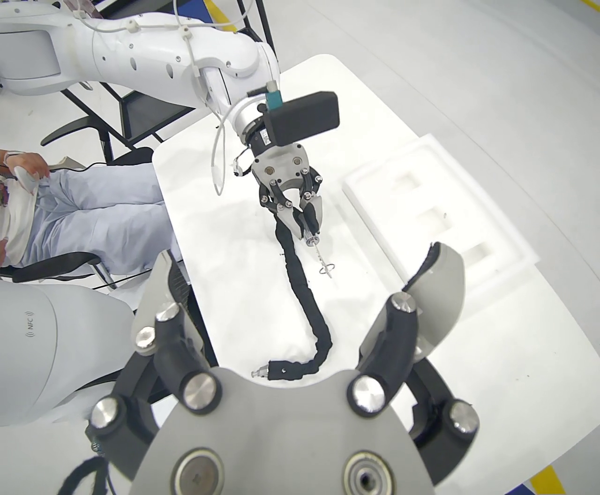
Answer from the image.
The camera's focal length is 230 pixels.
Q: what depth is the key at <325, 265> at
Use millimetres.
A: 442 millimetres
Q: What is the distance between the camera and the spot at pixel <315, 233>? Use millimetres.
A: 294 millimetres
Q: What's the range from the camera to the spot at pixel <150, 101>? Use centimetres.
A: 102 centimetres
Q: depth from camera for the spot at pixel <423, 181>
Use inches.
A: 17 inches
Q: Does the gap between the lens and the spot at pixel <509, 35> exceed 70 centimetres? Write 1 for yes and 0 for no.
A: 1
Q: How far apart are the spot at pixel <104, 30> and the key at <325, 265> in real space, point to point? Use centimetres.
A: 47 centimetres
